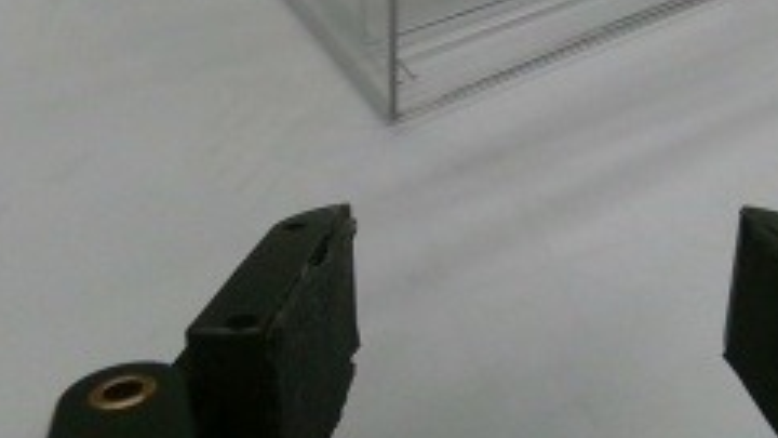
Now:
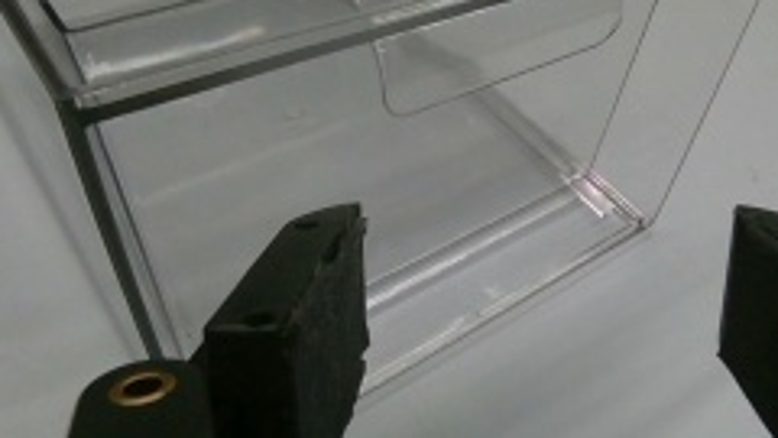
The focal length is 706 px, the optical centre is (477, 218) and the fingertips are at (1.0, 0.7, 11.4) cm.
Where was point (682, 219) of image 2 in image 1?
out of view
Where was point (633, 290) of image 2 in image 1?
[734, 26]
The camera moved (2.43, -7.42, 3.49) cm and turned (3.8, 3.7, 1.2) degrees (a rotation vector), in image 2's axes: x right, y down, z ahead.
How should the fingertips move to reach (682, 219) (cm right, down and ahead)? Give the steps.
Same point in image 1: out of view, so can't triangulate
Depth by eye ≈ 24.5 cm
Right of the camera = (x - centre x) × depth / focal length = (682 - 477) × 24.5 / 706 = 7.1 cm
Down from the camera = (y - centre y) × depth / focal length = (219 - 218) × 24.5 / 706 = 0.0 cm
From the fingertips = (right, down, depth) - fingertips = (7.1, 0.0, 24.5) - (1.0, 0.7, 11.4) = (6.1, -0.7, 13.1) cm
Between the fingers? no
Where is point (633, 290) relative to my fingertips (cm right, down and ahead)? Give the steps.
Same point in image 1: (734, 26)
Lens distortion: small
With the camera's turn undone = (734, 26) rotated by (-3.8, -3.7, -1.2) degrees = (677, 74)
Disparity in y = 74 - 290 = -216 px
Pixels from centre = 74 - 218 = -144 px
Depth = (focal length × move down - pixels from centre × move ahead) / disparity = (706 × (-7.42) - (-144) × 3.49) / (-216) = (-5238.52 - (-502.56)) / (-216) = -4735.96 / (-216) = 21.9 cm
Right of the camera = (x - centre x) × depth / focal length = (633 - 477) × 21.9 / 706 = 4.8 cm
Down from the camera = (y - centre y) × depth / focal length = (290 - 218) × 21.9 / 706 = 2.2 cm
From the fingertips = (right, down, depth) - fingertips = (4.8, 2.2, 21.9) - (1.0, 0.7, 11.4) = (3.8, 1.5, 10.5) cm
Between the fingers? no
